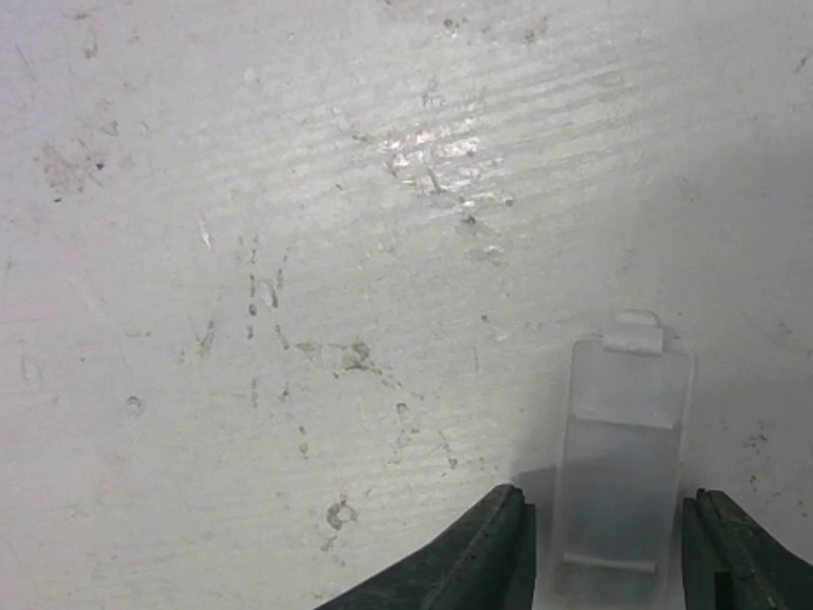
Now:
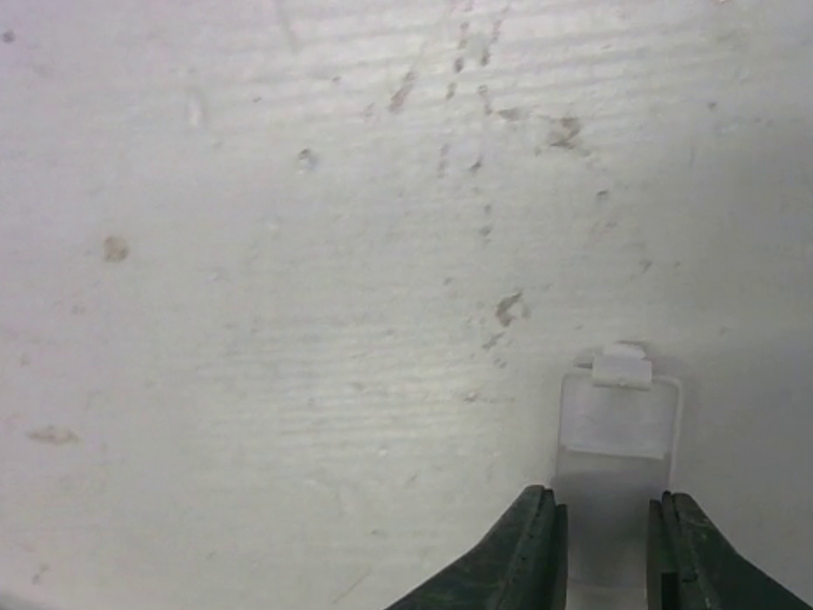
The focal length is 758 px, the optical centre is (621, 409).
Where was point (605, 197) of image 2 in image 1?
[404, 408]
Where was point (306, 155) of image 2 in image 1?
[133, 401]
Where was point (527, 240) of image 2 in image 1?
[341, 453]
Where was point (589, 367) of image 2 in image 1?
moved
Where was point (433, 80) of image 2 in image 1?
[232, 326]
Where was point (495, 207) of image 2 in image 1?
[308, 428]
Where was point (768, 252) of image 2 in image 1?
[562, 439]
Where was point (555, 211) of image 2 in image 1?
[361, 425]
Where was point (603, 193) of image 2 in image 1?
[401, 405]
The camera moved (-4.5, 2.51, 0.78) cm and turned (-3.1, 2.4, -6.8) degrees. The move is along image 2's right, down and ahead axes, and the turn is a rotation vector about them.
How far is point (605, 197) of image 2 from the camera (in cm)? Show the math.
Same point in image 1: (404, 408)
Lens distortion: small
Without the rotation = (404, 408) rotated by (3.1, -2.4, 6.8) degrees = (373, 339)
Parallax in x = 373 - 605 = -232 px
Pixels from centre = 373 - 621 = -248 px
Depth = (focal length × move right - pixels from centre × move ahead) / parallax = (758 × (-4.5) - (-248) × 0.78) / (-232) = (-3411 - (-193.44)) / (-232) = -3217.56 / (-232) = 13.9 cm
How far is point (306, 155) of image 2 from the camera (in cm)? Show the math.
Same point in image 1: (133, 401)
Lens distortion: small
Without the rotation = (133, 401) rotated by (3.1, -2.4, 6.8) degrees = (92, 298)
Parallax in x = 92 - 306 = -214 px
Pixels from centre = 92 - 621 = -529 px
Depth = (focal length × move right - pixels from centre × move ahead) / parallax = (758 × (-4.5) - (-529) × 0.78) / (-214) = (-3411 - (-412.62)) / (-214) = -2998.38 / (-214) = 14.0 cm
